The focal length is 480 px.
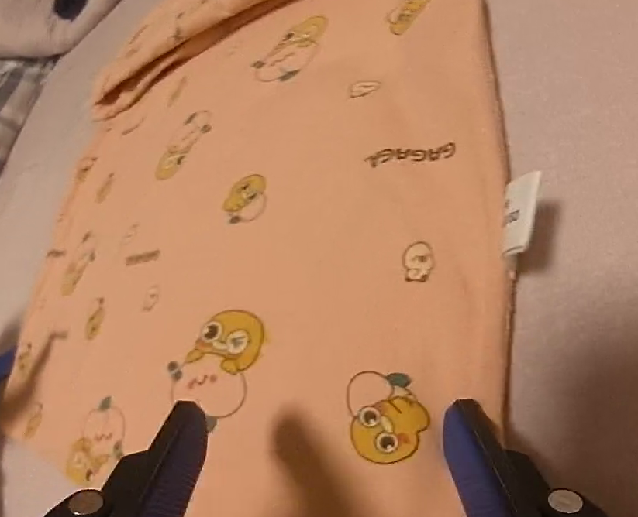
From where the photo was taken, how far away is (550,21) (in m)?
0.132

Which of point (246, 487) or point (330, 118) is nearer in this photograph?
point (246, 487)

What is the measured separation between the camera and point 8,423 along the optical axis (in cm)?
25.3

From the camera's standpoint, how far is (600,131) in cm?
10.8

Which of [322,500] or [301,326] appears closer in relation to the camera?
[322,500]

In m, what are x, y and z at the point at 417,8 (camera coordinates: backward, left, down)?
(-0.168, -0.039, -0.100)

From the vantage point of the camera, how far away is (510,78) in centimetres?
13.3

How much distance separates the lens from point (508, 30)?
0.142 metres

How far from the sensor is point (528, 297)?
0.106 meters

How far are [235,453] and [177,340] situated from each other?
0.186ft

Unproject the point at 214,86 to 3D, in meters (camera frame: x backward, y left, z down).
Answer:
(-0.249, 0.058, -0.096)

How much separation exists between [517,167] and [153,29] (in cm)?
36.4

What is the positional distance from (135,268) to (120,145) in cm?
13.4

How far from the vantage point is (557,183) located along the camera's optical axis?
0.111m

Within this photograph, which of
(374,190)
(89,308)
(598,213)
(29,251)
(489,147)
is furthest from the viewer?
(29,251)

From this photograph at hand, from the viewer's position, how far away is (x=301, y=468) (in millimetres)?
122

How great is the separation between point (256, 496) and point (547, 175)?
0.122 metres

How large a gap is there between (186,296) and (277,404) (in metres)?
0.069

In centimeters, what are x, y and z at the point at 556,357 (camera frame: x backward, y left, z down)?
(-9.5, -5.3, 2.2)

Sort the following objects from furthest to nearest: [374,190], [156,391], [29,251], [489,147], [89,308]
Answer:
[29,251] > [89,308] > [156,391] > [374,190] > [489,147]

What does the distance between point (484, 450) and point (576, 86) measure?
4.07 inches

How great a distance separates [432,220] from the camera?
0.424ft
